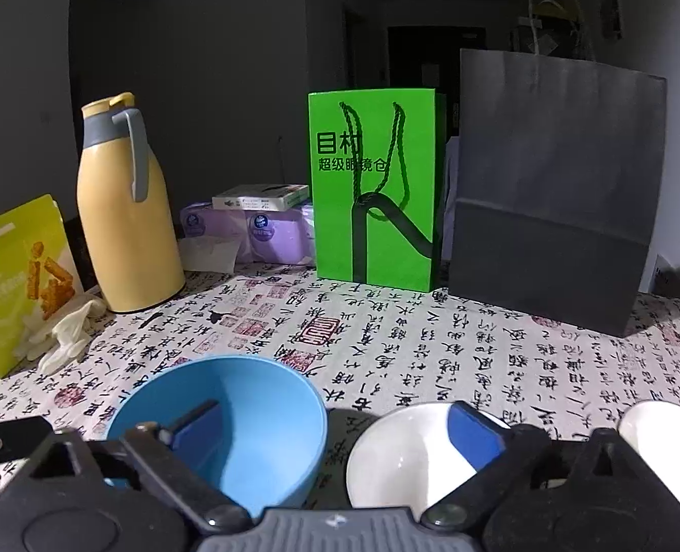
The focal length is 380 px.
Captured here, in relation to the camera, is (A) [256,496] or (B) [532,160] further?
(B) [532,160]

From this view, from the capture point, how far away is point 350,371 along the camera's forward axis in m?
0.368

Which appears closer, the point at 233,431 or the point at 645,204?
the point at 233,431

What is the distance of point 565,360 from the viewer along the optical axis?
0.359m

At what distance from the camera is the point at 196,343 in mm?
423

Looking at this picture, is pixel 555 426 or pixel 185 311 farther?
pixel 185 311

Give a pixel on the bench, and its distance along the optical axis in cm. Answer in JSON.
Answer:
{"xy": [490, 350], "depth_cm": 38.7}

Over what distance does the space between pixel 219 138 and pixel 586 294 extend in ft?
9.806

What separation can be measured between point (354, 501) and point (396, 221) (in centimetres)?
38.1

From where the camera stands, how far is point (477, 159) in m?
0.427

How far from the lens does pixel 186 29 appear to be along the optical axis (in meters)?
2.475

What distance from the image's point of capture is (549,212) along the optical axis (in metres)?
0.398

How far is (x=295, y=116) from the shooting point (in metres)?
2.652

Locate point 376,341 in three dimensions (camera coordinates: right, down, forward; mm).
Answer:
(41, 72, 414)

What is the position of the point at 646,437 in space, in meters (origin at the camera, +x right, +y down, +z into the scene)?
(0.246, 0.120, 0.206)

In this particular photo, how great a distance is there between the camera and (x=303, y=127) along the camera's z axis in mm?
2676

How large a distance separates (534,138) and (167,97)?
126.77 inches

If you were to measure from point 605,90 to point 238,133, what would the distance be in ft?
9.411
